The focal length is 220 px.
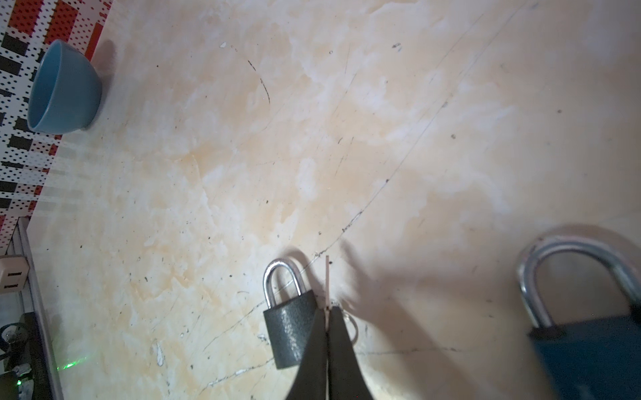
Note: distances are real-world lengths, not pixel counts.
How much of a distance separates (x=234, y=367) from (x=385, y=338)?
0.103 m

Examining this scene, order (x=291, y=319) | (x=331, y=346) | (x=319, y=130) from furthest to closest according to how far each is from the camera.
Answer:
(x=319, y=130) > (x=291, y=319) > (x=331, y=346)

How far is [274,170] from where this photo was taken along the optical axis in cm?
15.1

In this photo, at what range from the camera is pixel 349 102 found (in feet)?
0.431

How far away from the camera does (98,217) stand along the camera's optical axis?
0.266 meters

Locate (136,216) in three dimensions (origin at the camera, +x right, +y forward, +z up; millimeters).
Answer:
(-190, 226, -20)

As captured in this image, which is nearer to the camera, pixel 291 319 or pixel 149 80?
pixel 291 319

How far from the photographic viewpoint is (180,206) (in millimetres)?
194

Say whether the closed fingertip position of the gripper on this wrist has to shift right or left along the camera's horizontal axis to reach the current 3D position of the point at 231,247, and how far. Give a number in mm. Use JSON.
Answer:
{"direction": "left", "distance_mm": 65}

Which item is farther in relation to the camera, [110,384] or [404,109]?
[110,384]

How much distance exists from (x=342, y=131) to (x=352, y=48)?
49 mm

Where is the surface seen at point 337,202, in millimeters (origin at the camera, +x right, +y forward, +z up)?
(7, 126, -4)

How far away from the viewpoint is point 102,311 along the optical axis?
23.1 centimetres

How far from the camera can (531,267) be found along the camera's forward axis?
3.35 inches

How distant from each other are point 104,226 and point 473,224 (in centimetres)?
35.4

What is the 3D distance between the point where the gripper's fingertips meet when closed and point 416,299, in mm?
44

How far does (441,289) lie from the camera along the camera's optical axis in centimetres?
9.8

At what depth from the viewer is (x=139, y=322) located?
7.81 inches

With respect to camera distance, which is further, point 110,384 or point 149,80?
point 149,80

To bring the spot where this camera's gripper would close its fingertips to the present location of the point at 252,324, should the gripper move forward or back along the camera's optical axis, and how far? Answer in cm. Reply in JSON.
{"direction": "forward", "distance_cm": 4.7}

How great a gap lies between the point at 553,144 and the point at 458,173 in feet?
0.109

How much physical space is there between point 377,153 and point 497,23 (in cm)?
7.5

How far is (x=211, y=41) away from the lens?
206mm

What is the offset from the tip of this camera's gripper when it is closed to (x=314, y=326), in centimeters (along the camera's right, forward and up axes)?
(-0.2, -1.4, 0.7)

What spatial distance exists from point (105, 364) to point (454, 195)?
12.95 inches

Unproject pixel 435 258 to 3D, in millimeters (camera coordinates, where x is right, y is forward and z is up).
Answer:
(49, 101, -26)

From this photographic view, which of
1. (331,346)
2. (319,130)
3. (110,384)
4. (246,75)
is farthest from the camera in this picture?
(110,384)
